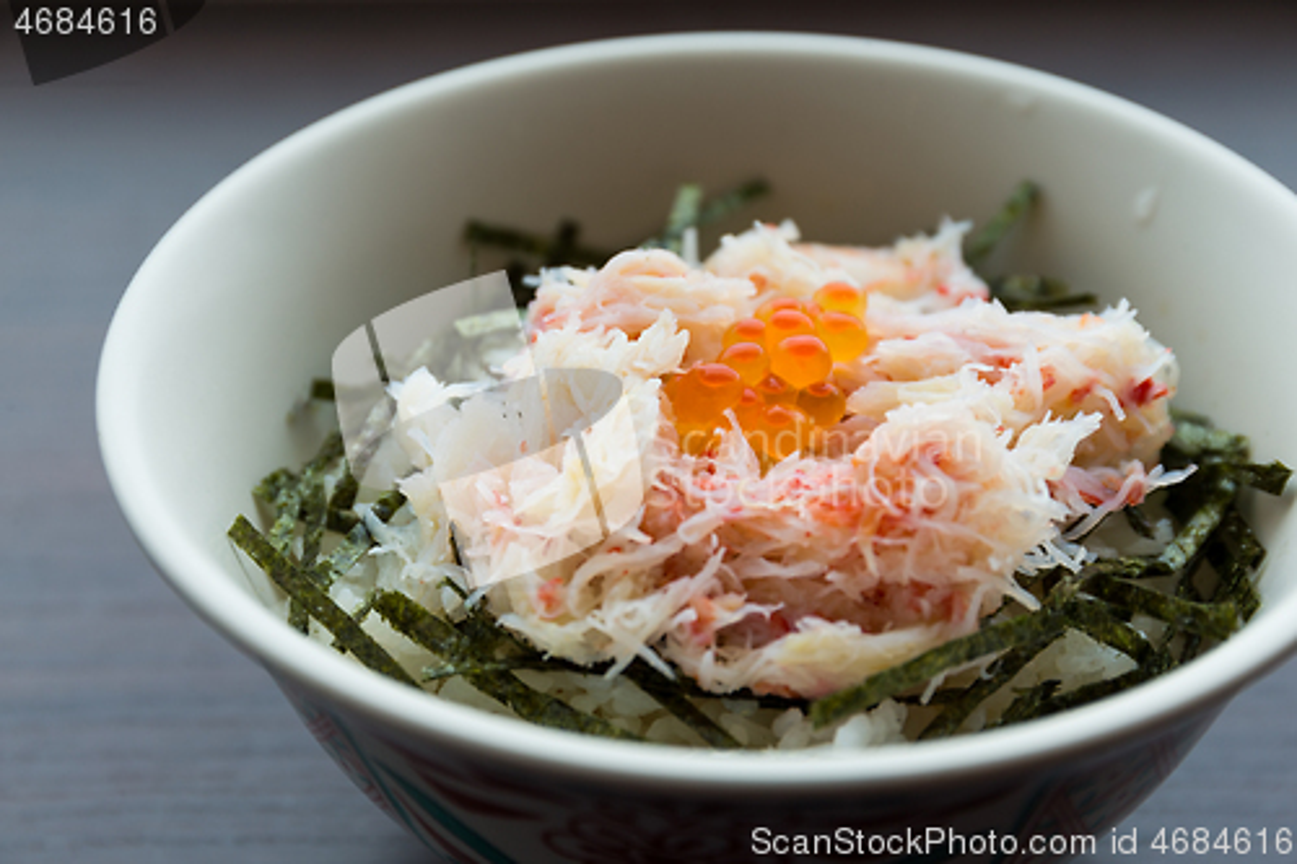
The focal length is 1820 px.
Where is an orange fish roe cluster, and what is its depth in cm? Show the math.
Location: (774, 374)
Edge pixels: (680, 444), (865, 304)
Apparent size = sqrt((865 - 680)^2 + (444 - 304)^2) = 232 px
Physical size ≈ 2.4 cm
Depth = focal length * physical size / apparent size = 1820 * 2.4 / 232 = 18.8 cm
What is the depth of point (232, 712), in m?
0.23
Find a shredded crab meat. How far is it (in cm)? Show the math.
Location: (836, 509)
Edge pixels: (416, 509), (1163, 416)
Apparent size = sqrt((1163 - 416)^2 + (509 - 416)^2) = 753 px
Physical size ≈ 7.2 cm
Depth = focal length * physical size / apparent size = 1820 * 7.2 / 753 = 17.4 cm
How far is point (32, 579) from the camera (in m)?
0.25
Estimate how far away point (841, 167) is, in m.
0.24
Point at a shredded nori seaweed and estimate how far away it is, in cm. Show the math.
Location: (315, 600)
Edge pixels: (232, 525), (416, 686)
Apparent size = sqrt((416 - 232)^2 + (686 - 525)^2) = 244 px
Physical size ≈ 2.5 cm
Depth = focal length * physical size / apparent size = 1820 * 2.5 / 244 = 18.6 cm
